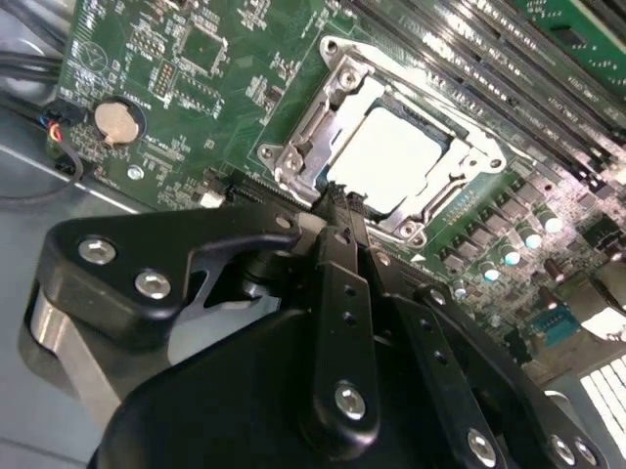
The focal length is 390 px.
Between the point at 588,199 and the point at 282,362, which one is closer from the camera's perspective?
the point at 282,362

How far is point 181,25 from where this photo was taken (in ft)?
0.517

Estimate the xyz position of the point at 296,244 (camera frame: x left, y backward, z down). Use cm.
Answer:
(0.4, -11.6, 0.4)

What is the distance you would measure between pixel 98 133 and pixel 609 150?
0.235 m

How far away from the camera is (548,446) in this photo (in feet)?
0.251

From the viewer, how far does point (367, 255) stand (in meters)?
0.127

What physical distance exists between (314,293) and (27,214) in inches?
5.86

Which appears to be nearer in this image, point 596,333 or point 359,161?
point 359,161

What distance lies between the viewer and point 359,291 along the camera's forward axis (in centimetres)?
9.5

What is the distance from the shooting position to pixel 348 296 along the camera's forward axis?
9.0 cm

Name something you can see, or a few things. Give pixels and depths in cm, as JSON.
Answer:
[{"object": "cpu", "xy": [391, 157], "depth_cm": 17.7}]

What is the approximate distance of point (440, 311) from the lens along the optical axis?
0.110 metres

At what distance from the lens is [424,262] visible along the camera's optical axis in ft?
0.727

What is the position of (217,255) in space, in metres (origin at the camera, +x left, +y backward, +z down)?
(0.022, -0.091, 0.005)

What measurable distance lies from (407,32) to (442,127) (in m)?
0.042

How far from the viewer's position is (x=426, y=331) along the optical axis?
0.091 m

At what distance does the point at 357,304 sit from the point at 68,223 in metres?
0.061

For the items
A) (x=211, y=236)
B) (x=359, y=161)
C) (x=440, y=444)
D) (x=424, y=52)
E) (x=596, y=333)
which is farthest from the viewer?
(x=596, y=333)
